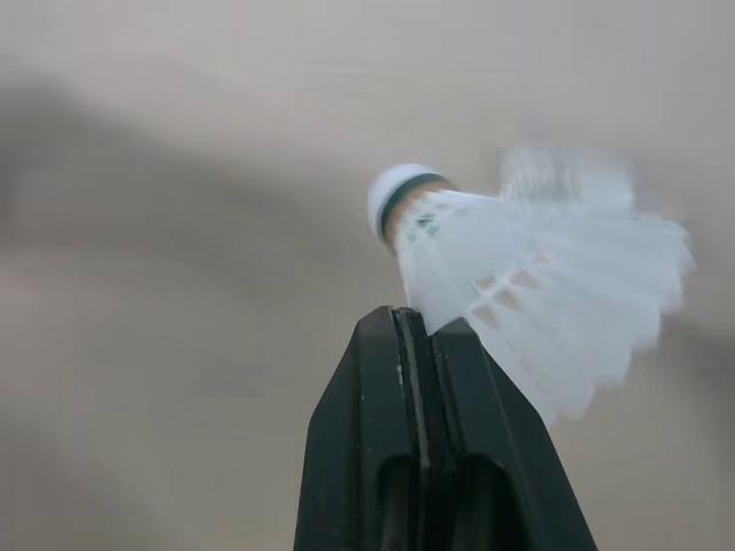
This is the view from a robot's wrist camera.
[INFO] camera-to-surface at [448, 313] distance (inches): 3.3
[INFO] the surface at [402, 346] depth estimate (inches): 2.8
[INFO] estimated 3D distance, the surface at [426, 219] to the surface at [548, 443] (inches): 2.5
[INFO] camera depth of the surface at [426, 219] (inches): 4.4
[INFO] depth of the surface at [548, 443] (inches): 2.4
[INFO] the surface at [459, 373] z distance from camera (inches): 2.6
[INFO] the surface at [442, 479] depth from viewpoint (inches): 2.3
